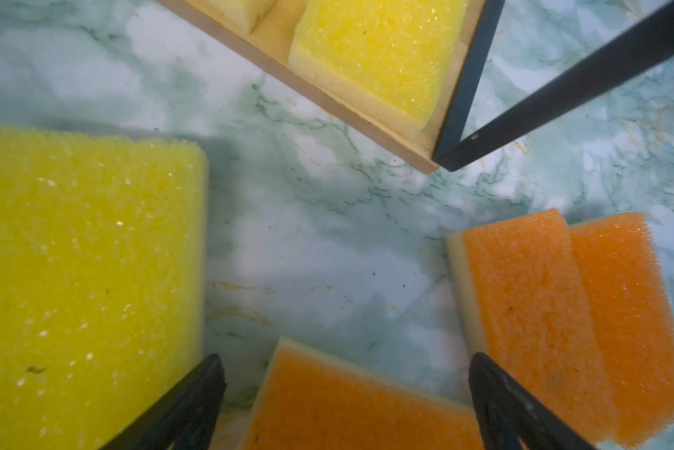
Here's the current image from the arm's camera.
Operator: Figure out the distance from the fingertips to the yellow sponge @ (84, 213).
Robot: 10.1 centimetres
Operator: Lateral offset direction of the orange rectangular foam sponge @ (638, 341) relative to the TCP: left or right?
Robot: Right
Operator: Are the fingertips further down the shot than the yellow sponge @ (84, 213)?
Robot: Yes
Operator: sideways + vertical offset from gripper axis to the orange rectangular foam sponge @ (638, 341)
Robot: Right by 17.2 centimetres, then down by 3.8 centimetres
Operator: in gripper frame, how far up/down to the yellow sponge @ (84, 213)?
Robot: Up by 5.2 centimetres
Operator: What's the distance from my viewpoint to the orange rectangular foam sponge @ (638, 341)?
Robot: 14.9 centimetres
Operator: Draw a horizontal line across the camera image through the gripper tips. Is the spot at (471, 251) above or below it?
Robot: Above
